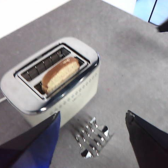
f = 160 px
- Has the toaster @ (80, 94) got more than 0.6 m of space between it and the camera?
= no
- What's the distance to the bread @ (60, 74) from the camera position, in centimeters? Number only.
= 36.4
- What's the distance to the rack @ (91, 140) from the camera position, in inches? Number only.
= 19.3
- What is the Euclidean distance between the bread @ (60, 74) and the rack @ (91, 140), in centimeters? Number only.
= 24.7
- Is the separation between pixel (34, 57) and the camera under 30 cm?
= no
